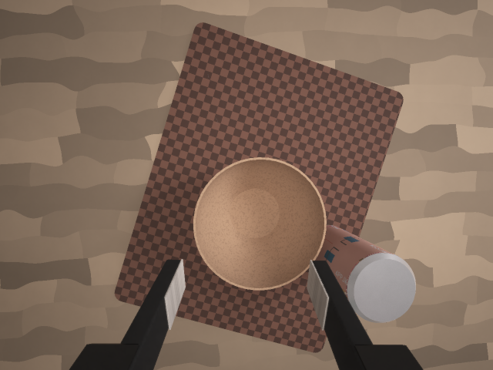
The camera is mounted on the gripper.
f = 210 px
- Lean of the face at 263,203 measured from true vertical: 90 deg
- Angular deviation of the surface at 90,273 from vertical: 90 deg
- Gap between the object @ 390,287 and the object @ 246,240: 0.5 inches
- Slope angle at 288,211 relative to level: 50 deg
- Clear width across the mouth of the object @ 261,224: 5.6 inches
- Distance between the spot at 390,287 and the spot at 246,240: 6.7 inches
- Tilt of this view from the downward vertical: 4 deg
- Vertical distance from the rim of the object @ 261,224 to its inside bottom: 2.8 inches
